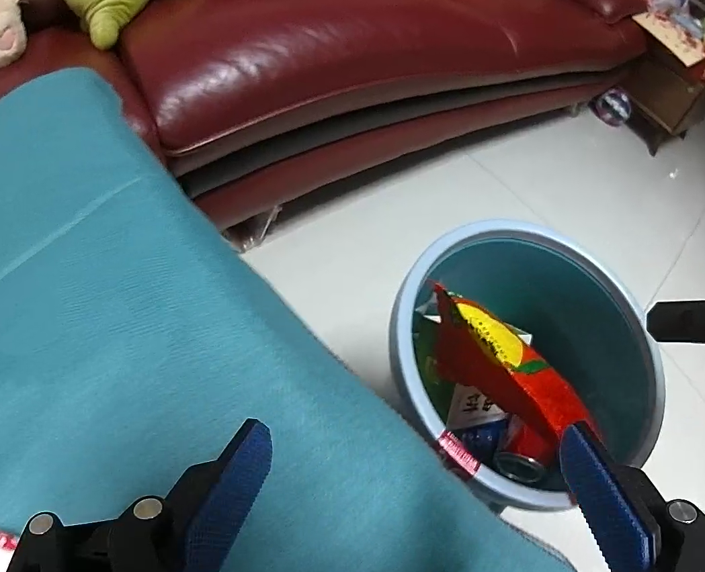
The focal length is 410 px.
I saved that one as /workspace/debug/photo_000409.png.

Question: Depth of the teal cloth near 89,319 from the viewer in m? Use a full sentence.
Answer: From where the picture was taken, the teal cloth near 89,319 is about 0.171 meters away.

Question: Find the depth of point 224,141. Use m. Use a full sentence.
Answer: Along the camera's viewing axis, point 224,141 is 0.505 meters out.

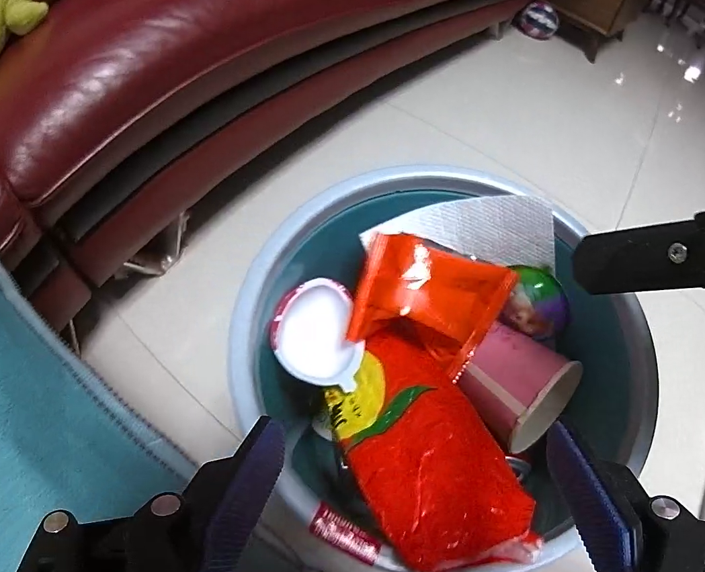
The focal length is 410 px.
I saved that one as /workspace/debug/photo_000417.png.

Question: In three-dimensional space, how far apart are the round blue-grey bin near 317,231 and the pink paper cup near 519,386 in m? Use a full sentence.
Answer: The estimated distance from the pink paper cup near 519,386 to the round blue-grey bin near 317,231 is 0.147 meters.

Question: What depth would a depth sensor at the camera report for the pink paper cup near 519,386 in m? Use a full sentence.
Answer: The pink paper cup near 519,386 appears at a camera distance of 0.220 meters.

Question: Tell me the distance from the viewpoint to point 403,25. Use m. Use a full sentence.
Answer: Point 403,25 sits 0.746 meters from the camera.

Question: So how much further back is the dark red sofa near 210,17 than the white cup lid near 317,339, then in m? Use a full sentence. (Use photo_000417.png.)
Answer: The dark red sofa near 210,17 is more remote from the camera than the white cup lid near 317,339 by 0.210 meters.

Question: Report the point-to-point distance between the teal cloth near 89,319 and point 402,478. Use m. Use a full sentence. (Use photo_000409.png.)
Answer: The vector from the teal cloth near 89,319 to point 402,478 has a length of 0.162 meters.

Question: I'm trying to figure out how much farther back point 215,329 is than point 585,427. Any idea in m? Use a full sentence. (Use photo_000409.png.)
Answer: Subtracting the depth of point 585,427 from that of point 215,329 gives 0.085 meters.

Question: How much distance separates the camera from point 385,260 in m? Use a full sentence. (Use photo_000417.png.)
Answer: Point 385,260 has a depth from the camera of 0.234 meters.

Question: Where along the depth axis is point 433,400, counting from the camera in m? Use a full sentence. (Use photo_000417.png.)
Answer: Point 433,400 lies at roughly 0.197 meters from the camera.

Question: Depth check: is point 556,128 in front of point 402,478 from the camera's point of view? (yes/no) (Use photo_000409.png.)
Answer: no

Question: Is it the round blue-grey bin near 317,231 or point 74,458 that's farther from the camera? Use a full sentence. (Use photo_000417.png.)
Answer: Measured from the camera, the farther of the round blue-grey bin near 317,231 and point 74,458 is the round blue-grey bin near 317,231.

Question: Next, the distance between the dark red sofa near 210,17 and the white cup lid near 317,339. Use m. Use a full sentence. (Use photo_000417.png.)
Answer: The actual distance between the dark red sofa near 210,17 and the white cup lid near 317,339 is close to 0.477 meters.

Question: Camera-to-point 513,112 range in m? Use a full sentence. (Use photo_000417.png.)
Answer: Point 513,112 is at a depth of 1.016 meters.

